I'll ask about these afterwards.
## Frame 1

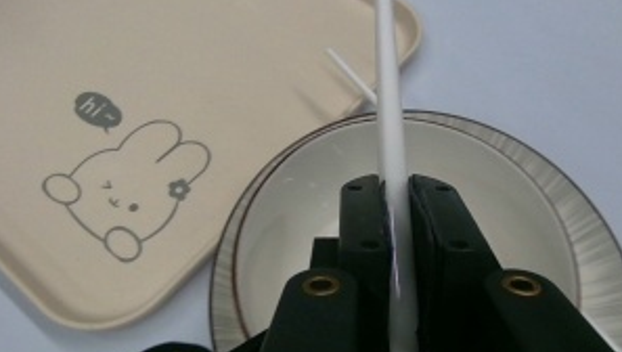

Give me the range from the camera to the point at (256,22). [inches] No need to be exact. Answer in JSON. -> {"result_in": 12}
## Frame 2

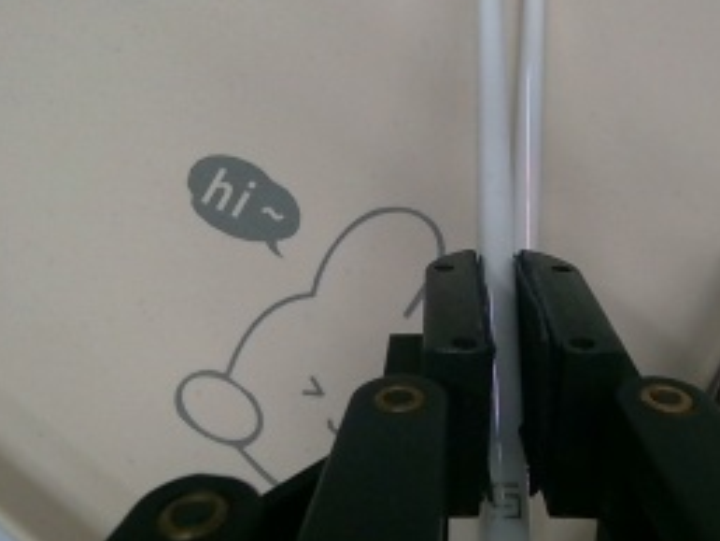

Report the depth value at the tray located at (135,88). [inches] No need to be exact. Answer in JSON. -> {"result_in": 7}
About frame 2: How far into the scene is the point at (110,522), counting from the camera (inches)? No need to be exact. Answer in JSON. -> {"result_in": 6}
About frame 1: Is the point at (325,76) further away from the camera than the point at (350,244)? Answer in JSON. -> {"result": true}
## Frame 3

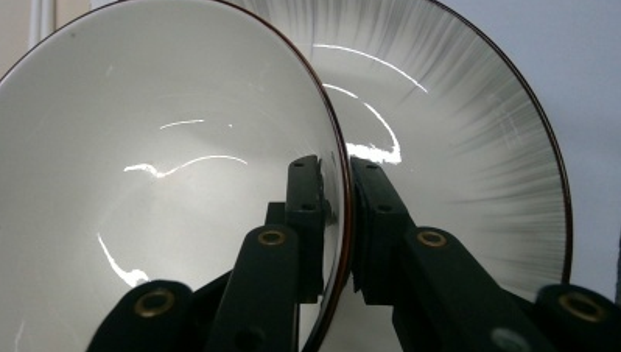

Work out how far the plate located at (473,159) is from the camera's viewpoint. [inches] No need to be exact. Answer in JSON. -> {"result_in": 5}
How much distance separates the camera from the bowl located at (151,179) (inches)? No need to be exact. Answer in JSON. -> {"result_in": 6}
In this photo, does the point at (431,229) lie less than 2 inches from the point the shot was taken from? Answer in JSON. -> {"result": false}
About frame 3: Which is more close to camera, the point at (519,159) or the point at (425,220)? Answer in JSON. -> {"result": "point at (519,159)"}
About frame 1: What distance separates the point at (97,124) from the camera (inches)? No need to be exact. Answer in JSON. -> {"result_in": 10}
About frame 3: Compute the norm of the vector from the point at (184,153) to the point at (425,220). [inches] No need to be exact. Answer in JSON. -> {"result_in": 4}
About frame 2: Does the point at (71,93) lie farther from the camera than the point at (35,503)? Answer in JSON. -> {"result": true}
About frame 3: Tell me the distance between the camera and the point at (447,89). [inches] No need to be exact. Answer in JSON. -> {"result_in": 5}
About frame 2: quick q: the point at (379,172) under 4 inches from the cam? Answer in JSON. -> {"result": false}
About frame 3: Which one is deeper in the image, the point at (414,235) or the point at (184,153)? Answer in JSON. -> {"result": "point at (184,153)"}
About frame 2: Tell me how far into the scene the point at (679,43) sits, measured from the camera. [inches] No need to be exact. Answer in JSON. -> {"result_in": 6}
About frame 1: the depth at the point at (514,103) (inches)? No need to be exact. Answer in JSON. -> {"result_in": 11}
